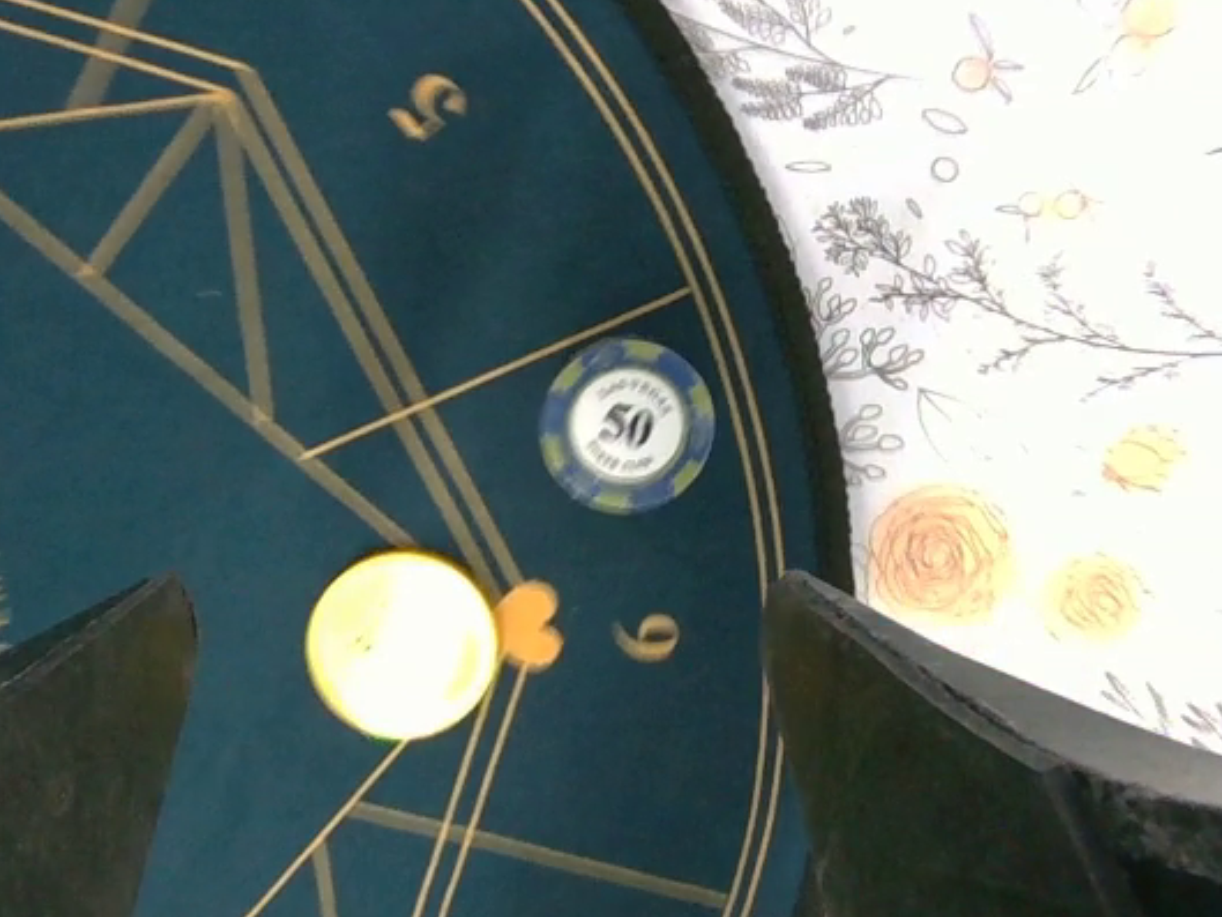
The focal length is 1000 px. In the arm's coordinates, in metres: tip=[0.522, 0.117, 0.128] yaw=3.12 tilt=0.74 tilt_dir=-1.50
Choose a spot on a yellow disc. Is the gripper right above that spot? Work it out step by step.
Yellow disc: at (400, 622)
Where the gripper would land: (517, 481)
Offset right in the picture: about -0.031 m
Offset up in the picture: about -0.038 m
Picture right, in the arm's axes = (cos(yaw), sin(yaw)) = (cos(3.12), sin(3.12)) = (-1.000, 0.022)
Picture up, in the arm's axes = (-sin(yaw), cos(yaw)) = (-0.022, -1.000)
Move = offset right * picture right + offset up * picture up = -0.031 * (-1.000, 0.022) + (-0.038) * (-0.022, -1.000) = (0.032, 0.037) m
New position = tip + move = (0.522, 0.117) + (0.032, 0.037) = (0.554, 0.154) m
Distance to move = sqrt(0.032^2 + 0.037^2) = 0.049 m
Lined up (within 0.02 m)? 0.049 >= 0.02, so no
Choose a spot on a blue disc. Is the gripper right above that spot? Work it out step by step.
Blue disc: at (631, 407)
Where the gripper would land: (517, 481)
Offset right in the picture: about 0.029 m
Offset up in the picture: about 0.021 m
Picture right, in the arm's axes = (cos(yaw), sin(yaw)) = (cos(3.12), sin(3.12)) = (-1.000, 0.022)
Picture up, in the arm's axes = (-sin(yaw), cos(yaw)) = (-0.022, -1.000)
Move = offset right * picture right + offset up * picture up = 0.029 * (-1.000, 0.022) + 0.021 * (-0.022, -1.000) = (-0.029, -0.020) m
New position = tip + move = (0.522, 0.117) + (-0.029, -0.020) = (0.493, 0.097) m
Distance to move = sqrt((-0.029)^2 + (-0.020)^2) = 0.035 m
Lined up (within 0.02 m)? 0.035 >= 0.02, so no
